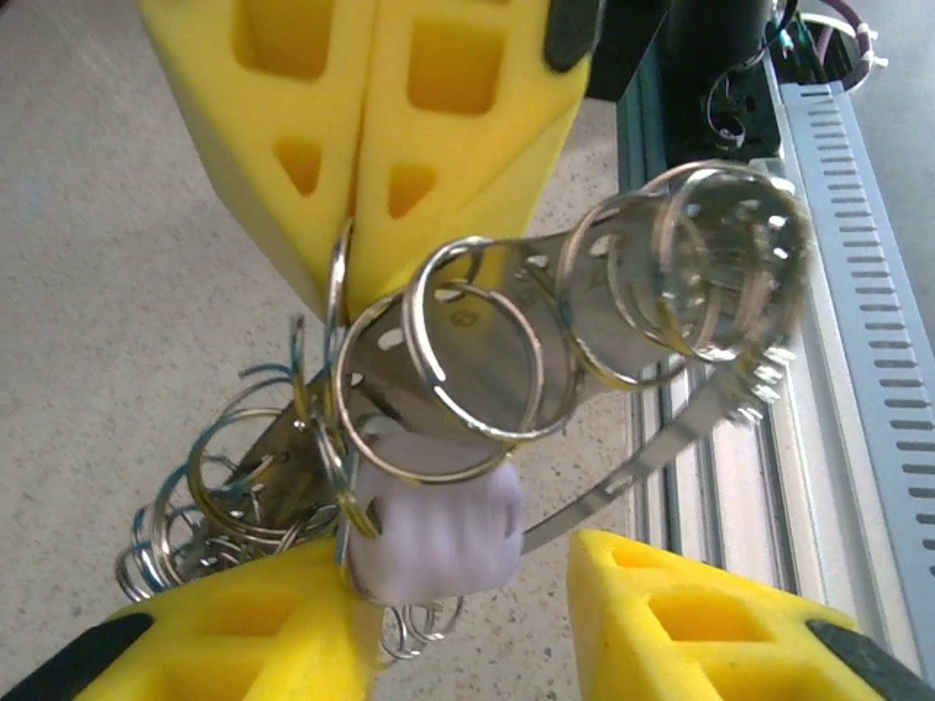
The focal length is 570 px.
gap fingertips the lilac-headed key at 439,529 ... 2.8 centimeters.
